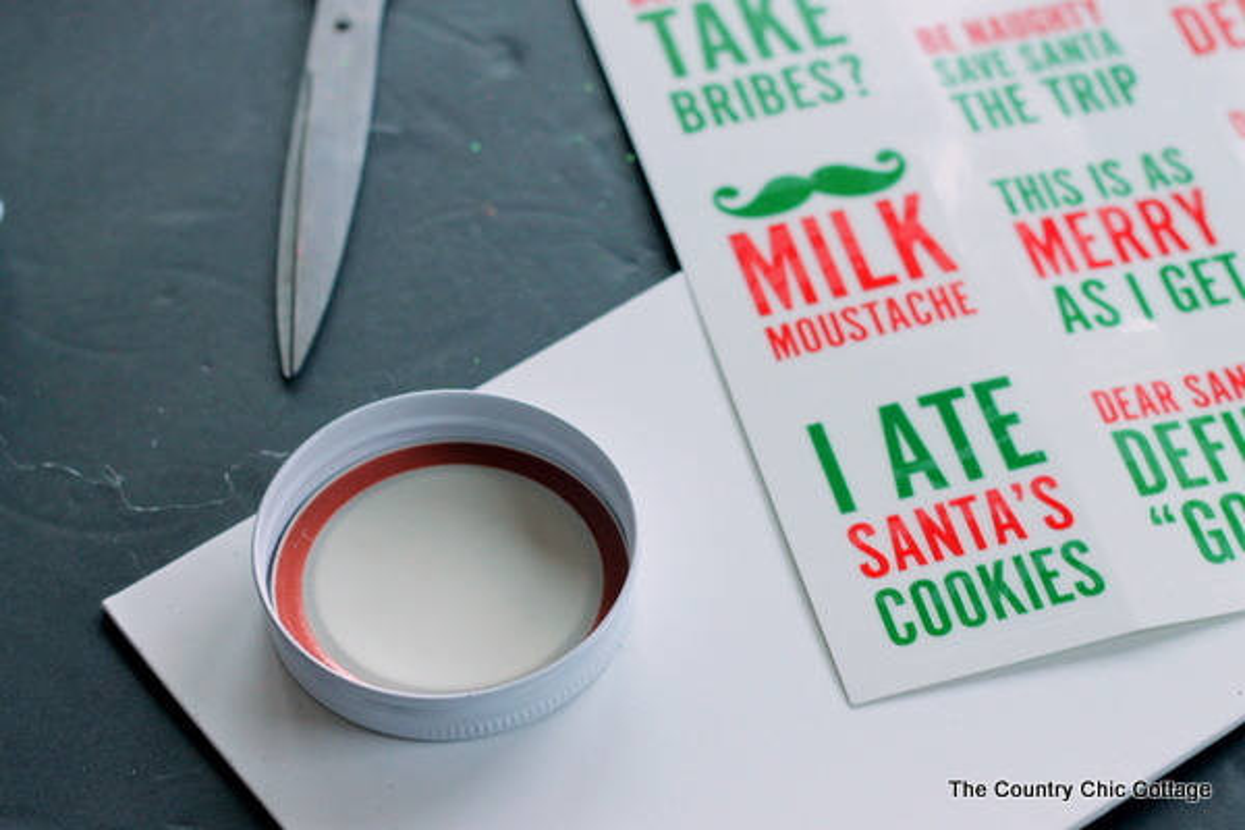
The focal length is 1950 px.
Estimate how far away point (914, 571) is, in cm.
38.3
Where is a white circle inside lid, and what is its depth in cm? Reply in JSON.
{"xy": [453, 579], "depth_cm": 36.7}
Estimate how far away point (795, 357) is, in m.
0.409
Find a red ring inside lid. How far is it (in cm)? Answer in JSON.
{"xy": [422, 459], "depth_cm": 37.9}
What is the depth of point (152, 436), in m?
0.401
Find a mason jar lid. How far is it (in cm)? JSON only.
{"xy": [447, 565], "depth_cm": 36.9}
